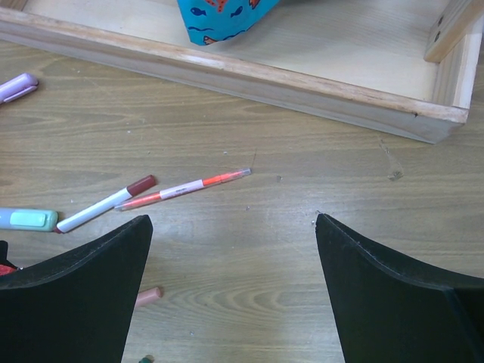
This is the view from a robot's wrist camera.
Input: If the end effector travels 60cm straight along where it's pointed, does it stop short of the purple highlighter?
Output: No
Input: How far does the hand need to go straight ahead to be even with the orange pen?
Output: 12.1cm
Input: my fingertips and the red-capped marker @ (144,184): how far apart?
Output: 21.1cm
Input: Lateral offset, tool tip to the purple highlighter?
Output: 26.4cm left
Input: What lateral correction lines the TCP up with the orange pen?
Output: 6.9cm left
